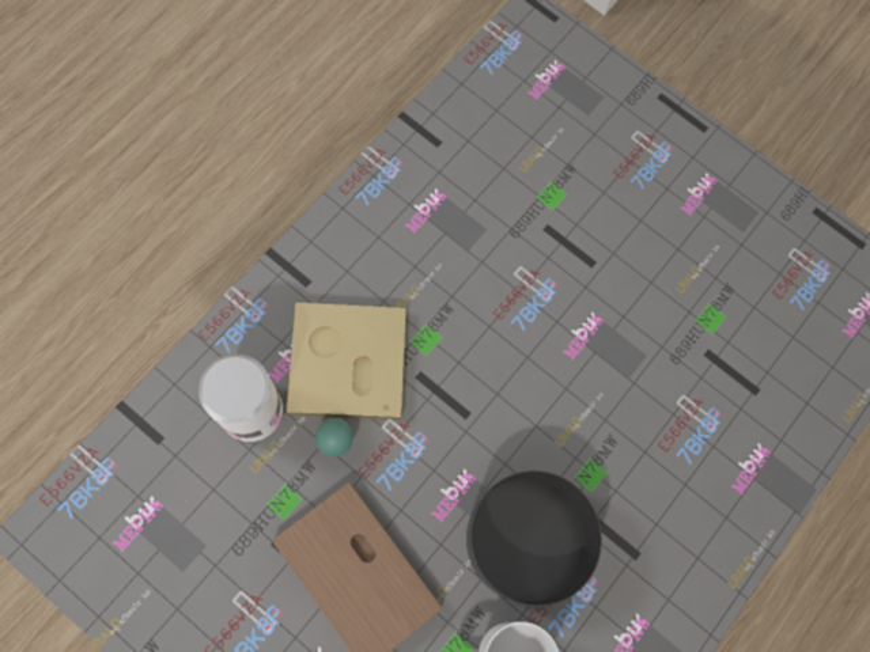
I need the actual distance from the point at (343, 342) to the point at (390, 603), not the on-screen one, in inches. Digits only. 11
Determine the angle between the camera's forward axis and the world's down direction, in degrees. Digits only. 16
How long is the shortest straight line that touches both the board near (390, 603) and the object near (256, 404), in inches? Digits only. 4
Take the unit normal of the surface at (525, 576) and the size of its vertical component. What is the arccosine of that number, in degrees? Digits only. 0
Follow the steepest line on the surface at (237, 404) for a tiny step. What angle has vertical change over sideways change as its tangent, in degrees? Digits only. 0
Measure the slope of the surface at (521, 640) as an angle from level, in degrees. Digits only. 0
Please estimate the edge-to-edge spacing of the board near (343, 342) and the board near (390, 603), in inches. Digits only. 3
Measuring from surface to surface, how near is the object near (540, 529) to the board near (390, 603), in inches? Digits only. 2
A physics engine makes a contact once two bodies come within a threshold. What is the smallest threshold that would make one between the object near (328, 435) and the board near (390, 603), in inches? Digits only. 1
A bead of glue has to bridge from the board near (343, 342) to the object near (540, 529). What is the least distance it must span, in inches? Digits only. 5
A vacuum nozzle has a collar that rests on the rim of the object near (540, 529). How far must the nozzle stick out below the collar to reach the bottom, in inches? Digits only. 2
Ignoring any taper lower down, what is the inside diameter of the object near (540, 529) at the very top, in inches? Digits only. 5
